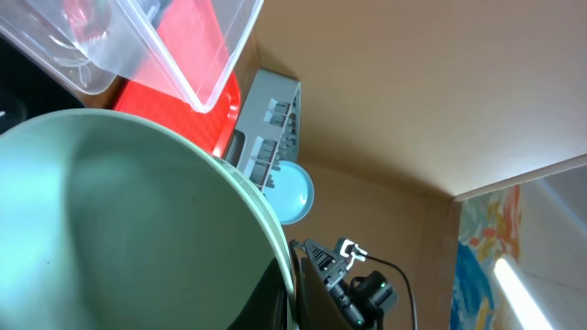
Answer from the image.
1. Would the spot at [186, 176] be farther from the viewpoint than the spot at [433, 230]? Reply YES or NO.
NO
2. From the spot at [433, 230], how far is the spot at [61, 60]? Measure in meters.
1.242
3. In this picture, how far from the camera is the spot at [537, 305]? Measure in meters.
1.991
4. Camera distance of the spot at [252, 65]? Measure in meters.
0.636
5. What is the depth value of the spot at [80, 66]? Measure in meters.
0.225
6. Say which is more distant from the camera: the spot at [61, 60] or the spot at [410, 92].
spot at [410, 92]
